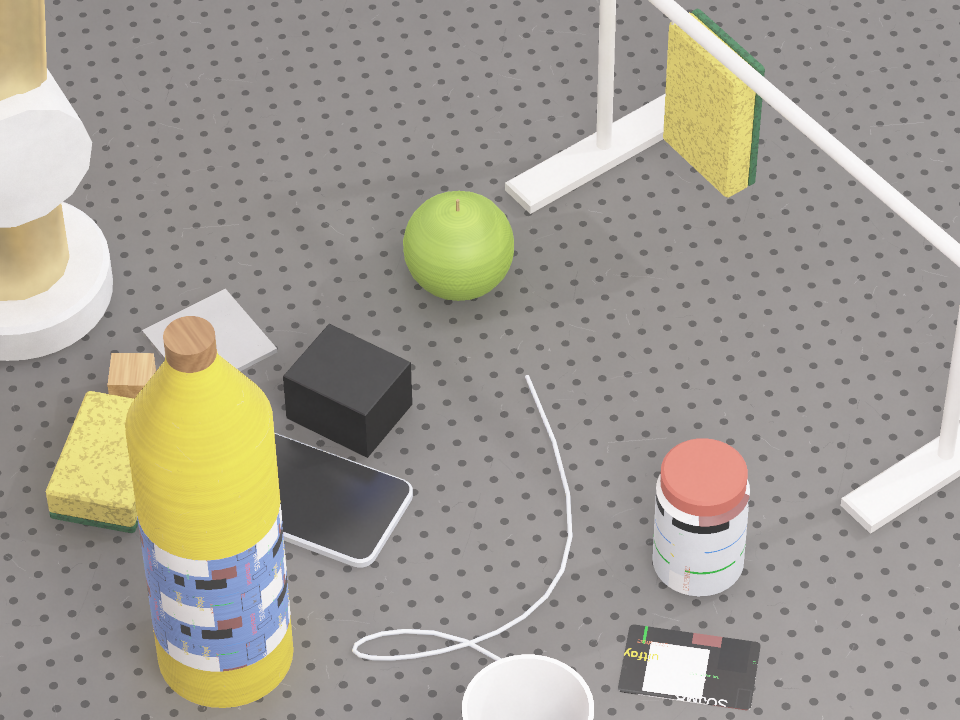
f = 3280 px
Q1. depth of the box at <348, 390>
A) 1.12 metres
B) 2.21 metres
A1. B

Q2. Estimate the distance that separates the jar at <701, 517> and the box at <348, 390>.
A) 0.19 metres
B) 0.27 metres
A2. B

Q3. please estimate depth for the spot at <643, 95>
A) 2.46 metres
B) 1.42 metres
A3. A

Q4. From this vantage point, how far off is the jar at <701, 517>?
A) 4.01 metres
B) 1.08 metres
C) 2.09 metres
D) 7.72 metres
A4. C

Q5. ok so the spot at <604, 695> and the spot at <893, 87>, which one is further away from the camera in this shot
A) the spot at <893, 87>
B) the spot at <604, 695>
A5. A

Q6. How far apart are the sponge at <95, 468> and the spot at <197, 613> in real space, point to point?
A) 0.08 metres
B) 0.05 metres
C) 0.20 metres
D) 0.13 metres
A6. C

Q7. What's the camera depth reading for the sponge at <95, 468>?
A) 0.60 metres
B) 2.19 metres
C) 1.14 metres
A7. B

